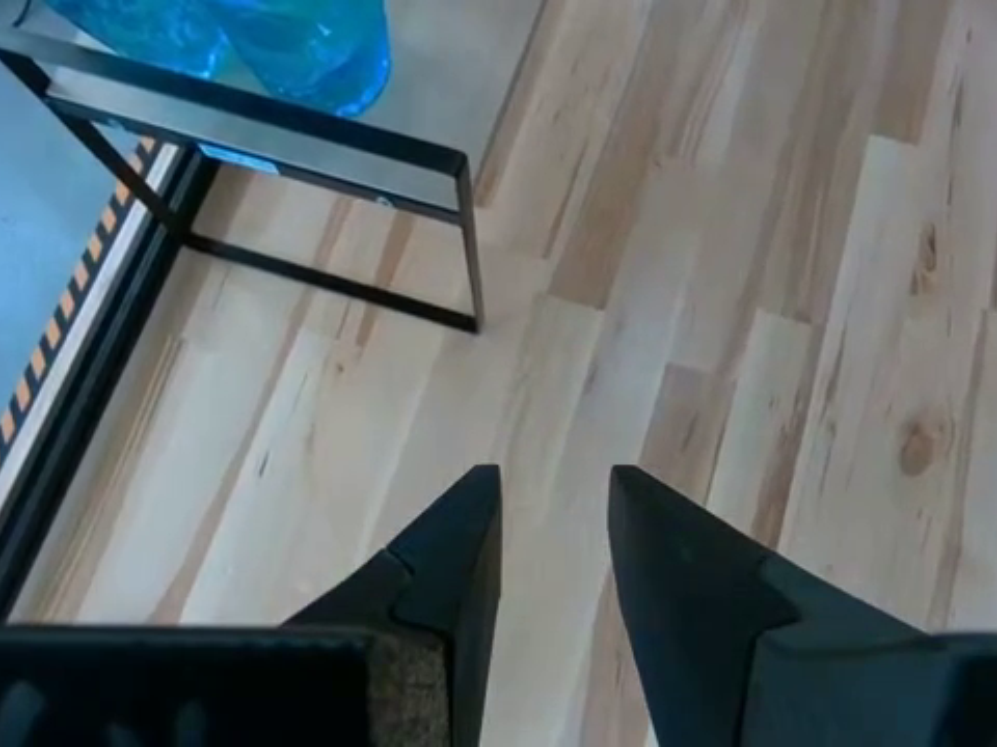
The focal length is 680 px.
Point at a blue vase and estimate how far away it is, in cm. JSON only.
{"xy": [312, 42], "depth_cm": 24.1}
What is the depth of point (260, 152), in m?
0.28
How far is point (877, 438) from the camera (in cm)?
39.5
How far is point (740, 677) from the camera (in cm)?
6.3
